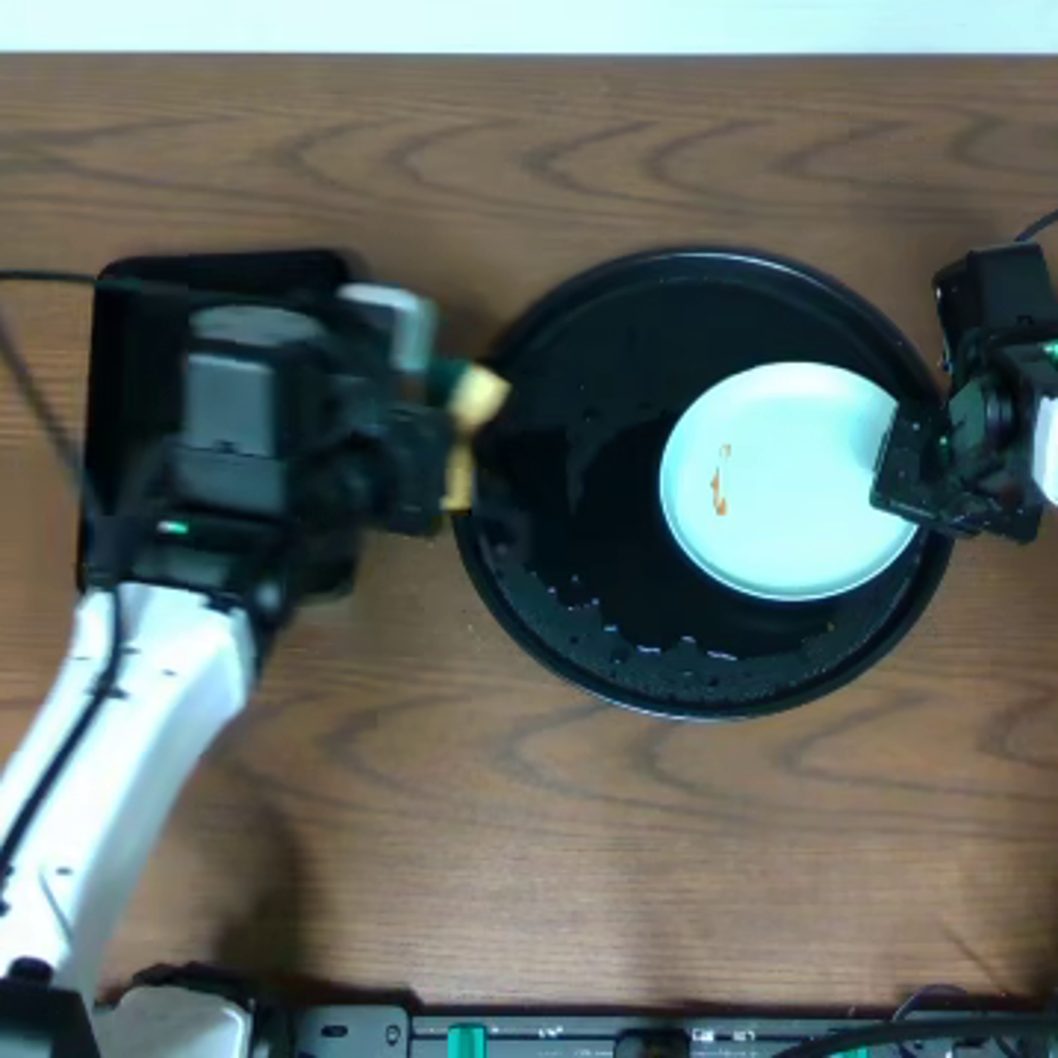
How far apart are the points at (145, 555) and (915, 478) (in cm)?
46.8
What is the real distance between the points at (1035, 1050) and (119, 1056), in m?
0.470
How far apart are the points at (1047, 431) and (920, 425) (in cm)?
20.3
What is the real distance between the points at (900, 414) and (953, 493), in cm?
6.6
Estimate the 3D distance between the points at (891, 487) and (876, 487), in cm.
0.9
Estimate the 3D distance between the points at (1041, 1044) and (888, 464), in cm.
33.6
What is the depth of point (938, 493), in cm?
81.0
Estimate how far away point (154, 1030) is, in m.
0.611
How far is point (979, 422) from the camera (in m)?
0.669
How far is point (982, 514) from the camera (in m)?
0.815
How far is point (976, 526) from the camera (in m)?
0.818
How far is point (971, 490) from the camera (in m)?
0.775
